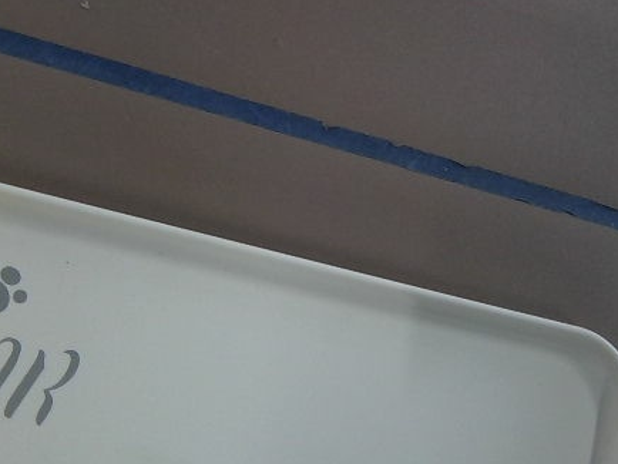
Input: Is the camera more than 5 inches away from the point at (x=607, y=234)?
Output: Yes
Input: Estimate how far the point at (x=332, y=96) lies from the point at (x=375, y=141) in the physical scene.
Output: 2.7 centimetres
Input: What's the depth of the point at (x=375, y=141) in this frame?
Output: 28.9 centimetres
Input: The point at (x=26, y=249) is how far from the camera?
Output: 25.5 centimetres
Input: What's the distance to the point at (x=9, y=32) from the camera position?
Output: 26.1 centimetres
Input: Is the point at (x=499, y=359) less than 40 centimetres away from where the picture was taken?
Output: Yes
